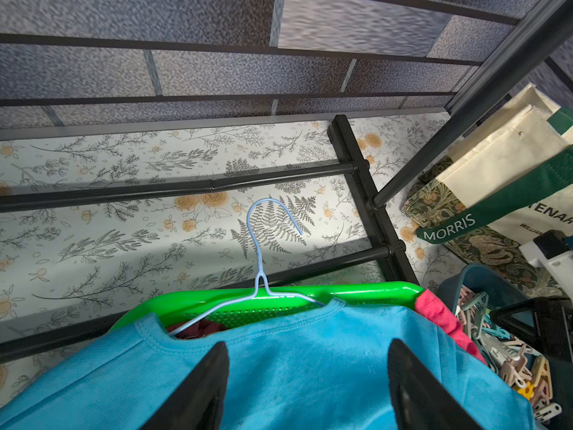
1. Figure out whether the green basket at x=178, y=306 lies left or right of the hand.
left
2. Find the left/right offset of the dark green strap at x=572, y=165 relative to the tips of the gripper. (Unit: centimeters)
right: 32
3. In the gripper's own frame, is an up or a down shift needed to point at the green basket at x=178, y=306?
down
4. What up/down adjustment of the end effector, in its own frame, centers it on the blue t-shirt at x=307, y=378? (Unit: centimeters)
down: 15
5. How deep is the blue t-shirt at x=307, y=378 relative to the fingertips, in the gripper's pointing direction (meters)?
0.08
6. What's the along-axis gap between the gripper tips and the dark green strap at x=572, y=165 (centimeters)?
22
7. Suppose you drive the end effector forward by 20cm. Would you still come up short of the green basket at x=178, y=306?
no
